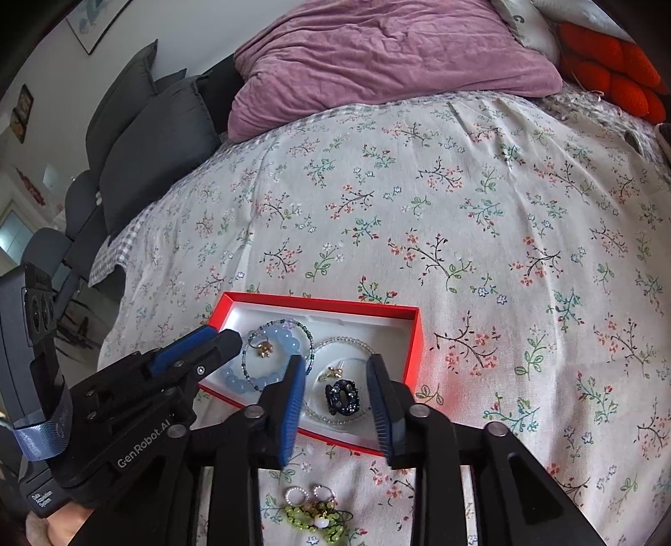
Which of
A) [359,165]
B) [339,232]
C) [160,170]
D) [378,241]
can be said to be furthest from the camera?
[160,170]

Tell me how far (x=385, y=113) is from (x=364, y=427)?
43.5cm

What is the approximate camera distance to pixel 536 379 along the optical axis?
13.7 centimetres

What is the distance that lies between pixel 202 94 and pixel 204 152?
0.774ft

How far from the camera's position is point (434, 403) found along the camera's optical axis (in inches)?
6.41

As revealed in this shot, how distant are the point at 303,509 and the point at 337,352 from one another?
0.448ft

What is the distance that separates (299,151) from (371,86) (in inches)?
9.54

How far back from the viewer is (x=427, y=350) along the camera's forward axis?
190 mm

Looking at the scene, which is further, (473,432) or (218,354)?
(218,354)

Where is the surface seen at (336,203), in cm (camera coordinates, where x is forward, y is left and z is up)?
(31.5, -0.1, 8.6)

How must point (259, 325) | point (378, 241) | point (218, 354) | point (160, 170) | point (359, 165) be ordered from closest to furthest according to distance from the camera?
1. point (218, 354)
2. point (259, 325)
3. point (378, 241)
4. point (359, 165)
5. point (160, 170)

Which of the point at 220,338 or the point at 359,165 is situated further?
the point at 359,165

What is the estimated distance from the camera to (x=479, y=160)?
0.856 ft

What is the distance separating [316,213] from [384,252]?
0.112 meters

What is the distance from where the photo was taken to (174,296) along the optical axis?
0.352 m

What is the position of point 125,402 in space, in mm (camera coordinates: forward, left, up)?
(82, 101, -58)

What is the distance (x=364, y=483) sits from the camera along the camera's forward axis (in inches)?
5.59

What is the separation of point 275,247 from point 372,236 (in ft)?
0.395

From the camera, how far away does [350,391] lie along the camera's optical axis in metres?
0.150

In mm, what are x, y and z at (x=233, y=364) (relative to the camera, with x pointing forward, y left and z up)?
(194, 84, -74)

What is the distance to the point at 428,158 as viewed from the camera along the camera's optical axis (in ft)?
0.952

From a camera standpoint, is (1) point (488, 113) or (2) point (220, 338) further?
(1) point (488, 113)

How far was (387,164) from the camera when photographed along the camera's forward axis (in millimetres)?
310
